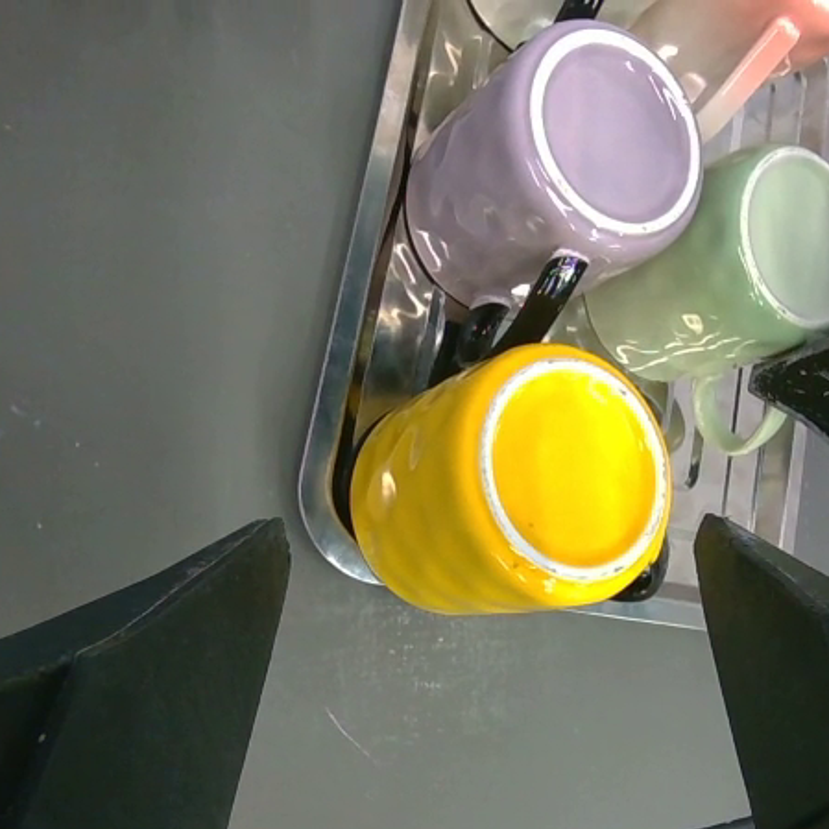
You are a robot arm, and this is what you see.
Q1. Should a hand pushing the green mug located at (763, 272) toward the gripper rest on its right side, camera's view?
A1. yes

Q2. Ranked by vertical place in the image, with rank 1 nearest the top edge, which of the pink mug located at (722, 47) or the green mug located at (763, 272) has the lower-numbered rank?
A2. the pink mug

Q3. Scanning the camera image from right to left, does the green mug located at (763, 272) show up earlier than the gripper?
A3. yes

